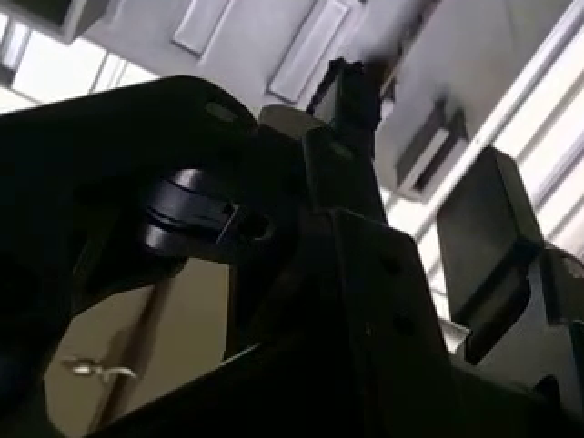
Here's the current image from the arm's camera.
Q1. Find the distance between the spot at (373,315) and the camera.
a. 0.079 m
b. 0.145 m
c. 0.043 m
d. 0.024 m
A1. a. 0.079 m

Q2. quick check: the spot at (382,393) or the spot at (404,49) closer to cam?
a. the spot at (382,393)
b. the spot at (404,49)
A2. a. the spot at (382,393)

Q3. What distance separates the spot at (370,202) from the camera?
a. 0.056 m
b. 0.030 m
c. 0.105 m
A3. c. 0.105 m

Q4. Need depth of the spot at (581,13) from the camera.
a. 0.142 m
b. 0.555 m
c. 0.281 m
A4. c. 0.281 m

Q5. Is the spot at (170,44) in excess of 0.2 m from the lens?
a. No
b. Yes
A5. b. Yes

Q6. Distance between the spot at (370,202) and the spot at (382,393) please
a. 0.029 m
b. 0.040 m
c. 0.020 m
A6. b. 0.040 m

